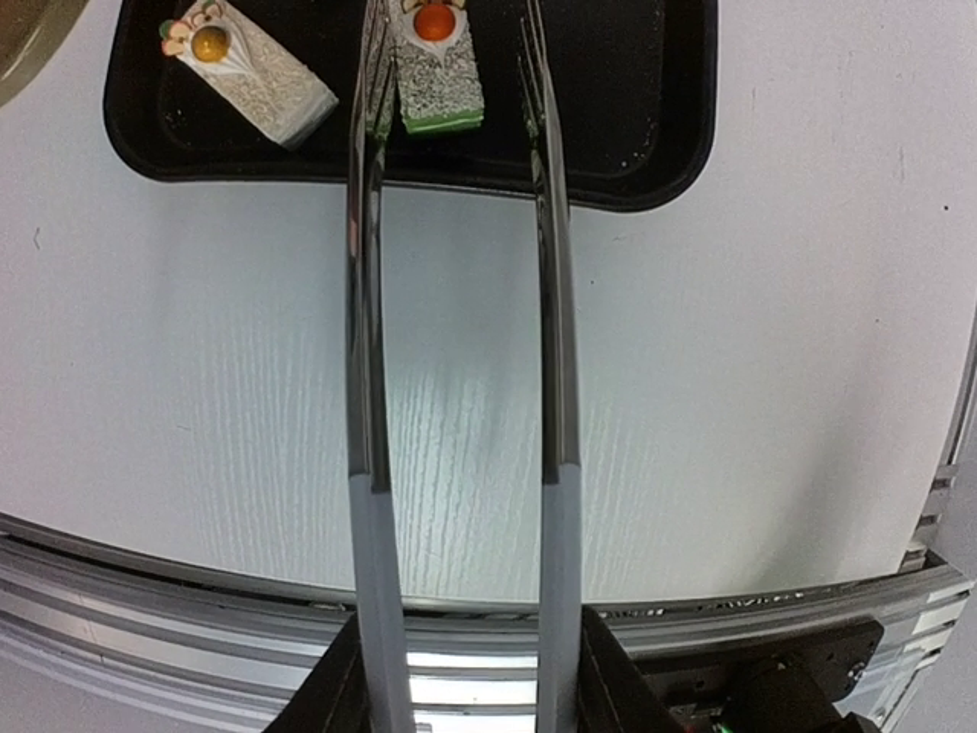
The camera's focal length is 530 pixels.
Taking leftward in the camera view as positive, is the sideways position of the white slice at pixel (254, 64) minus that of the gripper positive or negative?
Positive
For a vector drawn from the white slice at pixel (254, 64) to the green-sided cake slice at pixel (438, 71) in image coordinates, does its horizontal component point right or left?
Right
